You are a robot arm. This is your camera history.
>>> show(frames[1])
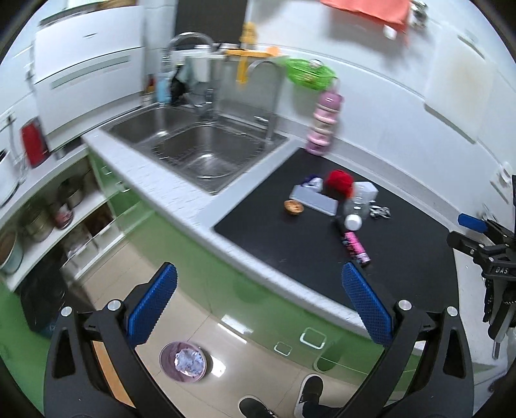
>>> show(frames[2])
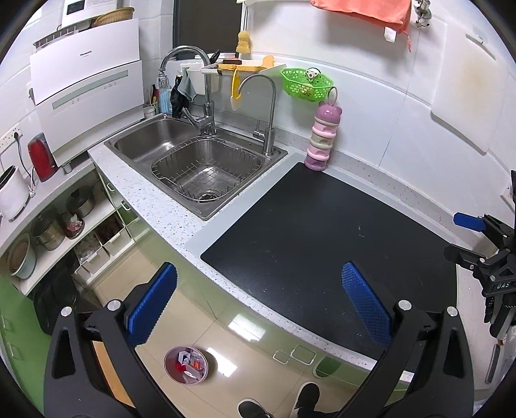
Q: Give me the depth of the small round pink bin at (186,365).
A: Around 29 inches.
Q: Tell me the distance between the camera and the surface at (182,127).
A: Around 35 inches.
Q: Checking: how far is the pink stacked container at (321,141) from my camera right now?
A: Around 22 inches.
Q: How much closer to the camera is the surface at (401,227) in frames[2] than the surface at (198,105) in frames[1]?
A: 7 inches.
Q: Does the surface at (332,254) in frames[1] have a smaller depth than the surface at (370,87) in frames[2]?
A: Yes.
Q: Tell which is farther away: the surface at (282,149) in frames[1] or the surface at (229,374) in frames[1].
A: The surface at (229,374) in frames[1].
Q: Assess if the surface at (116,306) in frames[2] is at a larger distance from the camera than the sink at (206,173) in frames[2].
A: No.
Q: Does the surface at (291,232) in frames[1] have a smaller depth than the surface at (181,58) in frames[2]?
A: Yes.
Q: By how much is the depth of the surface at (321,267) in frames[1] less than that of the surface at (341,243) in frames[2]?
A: 4 inches.
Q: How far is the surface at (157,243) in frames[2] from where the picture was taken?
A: Around 52 inches.
